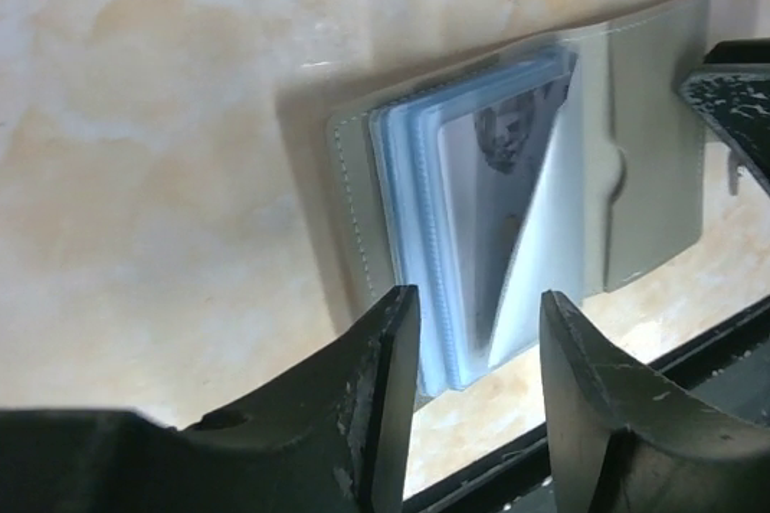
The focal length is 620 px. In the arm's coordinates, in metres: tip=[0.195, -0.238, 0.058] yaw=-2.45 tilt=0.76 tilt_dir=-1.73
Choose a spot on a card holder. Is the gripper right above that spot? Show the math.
Card holder: pixel (598, 215)
Where the gripper would land: (395, 250)
Offset right in the image ~ 0.085 m
Offset up in the image ~ -0.009 m, after correcting for the viewing angle (in raw pixels, the point is above the landing spot)
Image right, in the arm's axes = (cos(yaw), sin(yaw)) = (cos(-2.45), sin(-2.45)) = (-0.770, -0.638)
Image up, in the arm's axes = (-sin(yaw), cos(yaw)) = (0.638, -0.770)
Move = offset right * image right + offset up * image up = 0.085 * (-0.770, -0.638) + (-0.009) * (0.638, -0.770) = (-0.071, -0.047) m
Target = tip + move = (0.195, -0.238) + (-0.071, -0.047) = (0.124, -0.285) m
Length of the move = sqrt((-0.071)**2 + (-0.047)**2) = 0.085 m
Lined up (within 0.02 m)? 0.085 >= 0.02, so no
